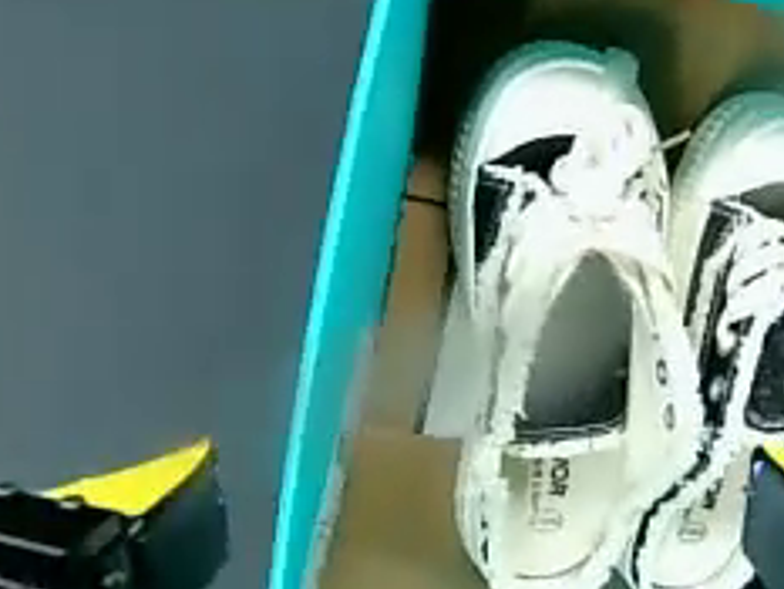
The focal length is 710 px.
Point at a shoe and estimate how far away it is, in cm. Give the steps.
Position in the image: (580, 439)
Endpoints: (475, 333), (680, 328)
Span in pixels = sqrt((680 - 475)^2 + (333 - 328)^2) = 205 px
Actual span: about 7.8 cm
Distance = focal length * actual span / span in pixels = 710 * 7.8 / 205 = 27.0 cm
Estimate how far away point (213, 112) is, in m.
0.32
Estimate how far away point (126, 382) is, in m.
0.32
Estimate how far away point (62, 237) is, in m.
0.31
